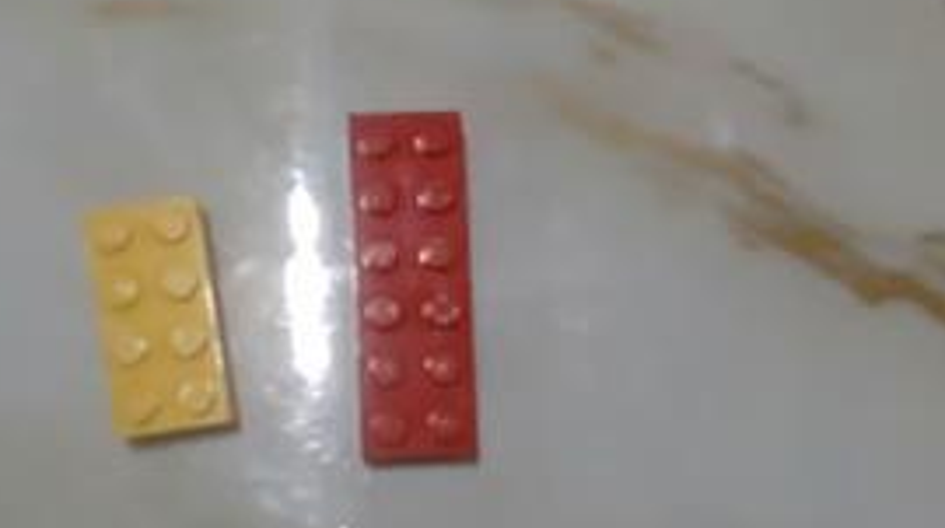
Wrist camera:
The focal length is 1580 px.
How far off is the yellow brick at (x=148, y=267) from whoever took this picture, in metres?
0.219

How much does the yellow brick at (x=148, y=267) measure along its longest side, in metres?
0.032

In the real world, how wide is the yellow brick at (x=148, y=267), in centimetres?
1.6

